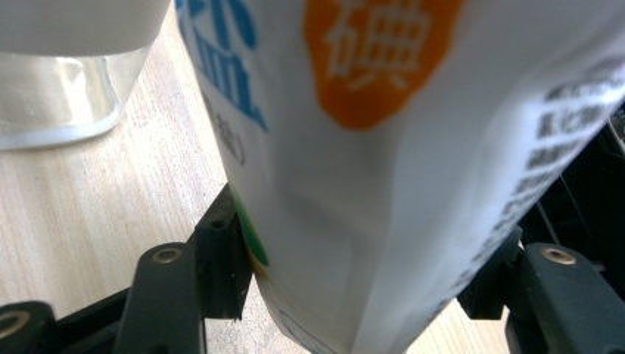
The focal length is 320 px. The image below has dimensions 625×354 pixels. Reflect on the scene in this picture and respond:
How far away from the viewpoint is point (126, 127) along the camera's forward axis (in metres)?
0.160

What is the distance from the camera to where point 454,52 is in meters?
0.036

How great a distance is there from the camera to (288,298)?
0.238 feet

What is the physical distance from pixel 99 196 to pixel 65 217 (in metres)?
0.015

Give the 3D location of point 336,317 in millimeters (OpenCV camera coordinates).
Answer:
(5, 30, 68)

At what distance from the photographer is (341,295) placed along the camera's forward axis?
0.063m

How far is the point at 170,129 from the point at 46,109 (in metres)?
0.053

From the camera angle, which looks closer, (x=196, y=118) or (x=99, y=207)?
(x=99, y=207)

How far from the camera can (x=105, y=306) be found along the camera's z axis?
0.065 metres

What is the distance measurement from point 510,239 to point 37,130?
6.94 inches

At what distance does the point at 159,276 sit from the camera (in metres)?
0.062

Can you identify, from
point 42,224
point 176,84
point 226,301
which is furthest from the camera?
point 176,84

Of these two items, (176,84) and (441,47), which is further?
(176,84)

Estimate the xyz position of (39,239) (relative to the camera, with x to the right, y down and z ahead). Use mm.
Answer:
(-107, 25, 124)

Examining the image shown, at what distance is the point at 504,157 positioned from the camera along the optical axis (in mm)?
43

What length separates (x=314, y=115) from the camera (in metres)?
0.042

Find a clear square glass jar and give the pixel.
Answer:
[59, 96]
